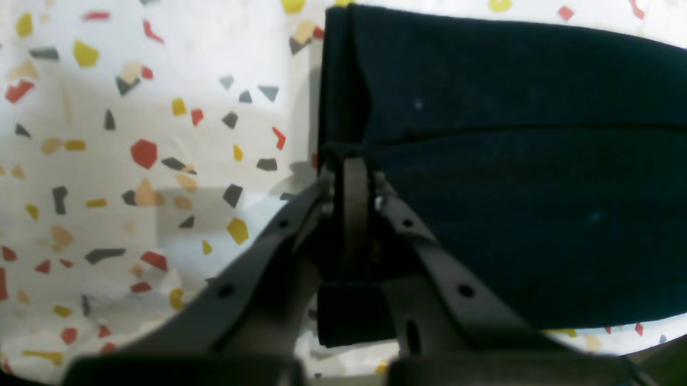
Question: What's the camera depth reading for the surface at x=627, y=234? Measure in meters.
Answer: 0.169

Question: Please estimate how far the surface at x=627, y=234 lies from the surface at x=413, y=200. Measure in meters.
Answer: 0.133

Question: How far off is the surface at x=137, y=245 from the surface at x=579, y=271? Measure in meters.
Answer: 0.253

